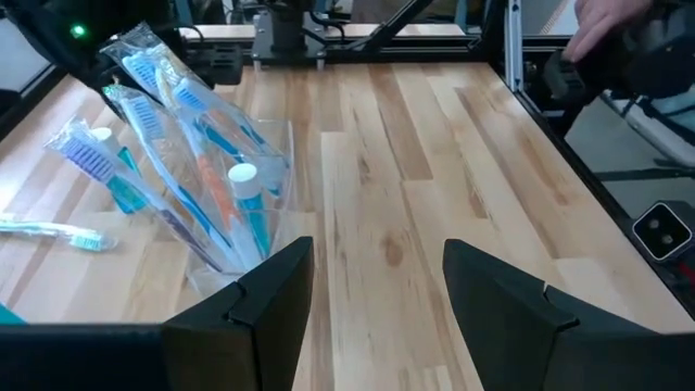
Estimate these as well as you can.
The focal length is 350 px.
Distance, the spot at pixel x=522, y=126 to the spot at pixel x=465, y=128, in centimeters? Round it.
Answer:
9 centimeters
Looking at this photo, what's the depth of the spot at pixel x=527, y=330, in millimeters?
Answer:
66 millimeters
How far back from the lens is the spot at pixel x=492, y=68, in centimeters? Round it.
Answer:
63 centimeters
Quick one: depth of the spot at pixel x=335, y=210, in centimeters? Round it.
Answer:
38 centimeters
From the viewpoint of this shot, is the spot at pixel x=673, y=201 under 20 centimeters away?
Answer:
Nope
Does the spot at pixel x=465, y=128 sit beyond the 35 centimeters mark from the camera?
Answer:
Yep
